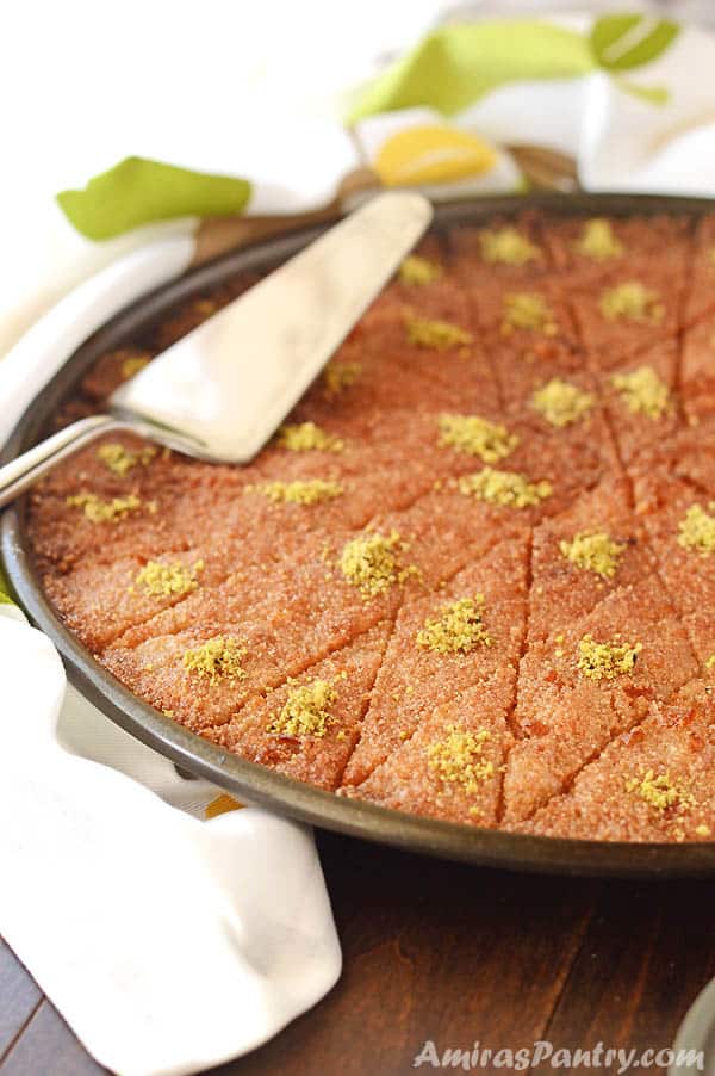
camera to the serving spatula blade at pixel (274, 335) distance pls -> About 56.5 cm.
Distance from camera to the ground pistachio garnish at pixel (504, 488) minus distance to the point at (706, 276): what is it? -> About -8.2 cm.
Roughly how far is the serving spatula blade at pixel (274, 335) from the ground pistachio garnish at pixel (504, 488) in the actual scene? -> About 9.0 cm.
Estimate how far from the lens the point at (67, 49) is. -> About 60.8 cm.
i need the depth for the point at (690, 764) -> About 45.4 cm.
